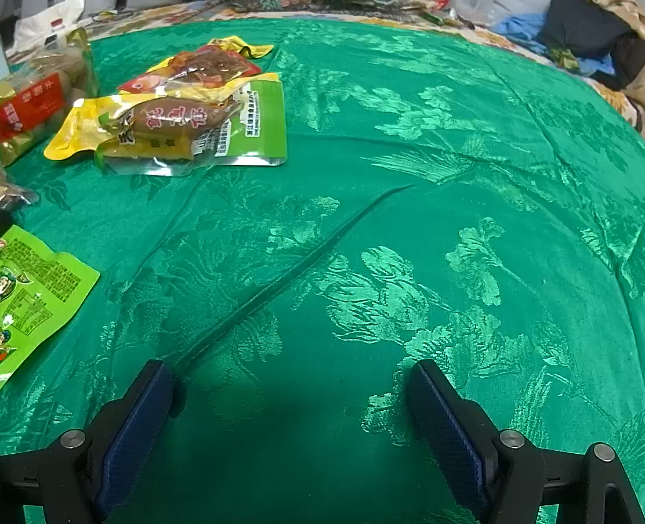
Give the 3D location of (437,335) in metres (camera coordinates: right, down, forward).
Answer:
(0.045, 0.028, 0.132)

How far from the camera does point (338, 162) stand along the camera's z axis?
0.20 m

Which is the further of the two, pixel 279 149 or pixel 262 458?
pixel 279 149

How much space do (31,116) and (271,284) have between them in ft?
0.83

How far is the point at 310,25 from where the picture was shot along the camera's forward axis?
0.41 metres

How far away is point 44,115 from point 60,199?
0.11 meters

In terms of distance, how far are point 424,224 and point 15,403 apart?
0.20 m

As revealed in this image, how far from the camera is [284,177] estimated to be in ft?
0.61

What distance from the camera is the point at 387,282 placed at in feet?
0.48

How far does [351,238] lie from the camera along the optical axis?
6.33 inches

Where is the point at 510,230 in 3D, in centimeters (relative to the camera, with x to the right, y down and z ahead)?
(10.1, -1.7, 17.2)

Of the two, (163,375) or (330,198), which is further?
(330,198)

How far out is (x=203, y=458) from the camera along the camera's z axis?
0.10 m

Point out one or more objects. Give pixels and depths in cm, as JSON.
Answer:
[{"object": "green snack pack", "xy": [24, 299], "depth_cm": 12.1}, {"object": "green patterned cloth", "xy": [406, 235], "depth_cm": 16.4}]

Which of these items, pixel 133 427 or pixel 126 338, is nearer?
pixel 133 427

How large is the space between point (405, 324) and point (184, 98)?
0.576 feet

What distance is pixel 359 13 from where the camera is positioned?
0.76 m

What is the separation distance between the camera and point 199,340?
12.5 centimetres
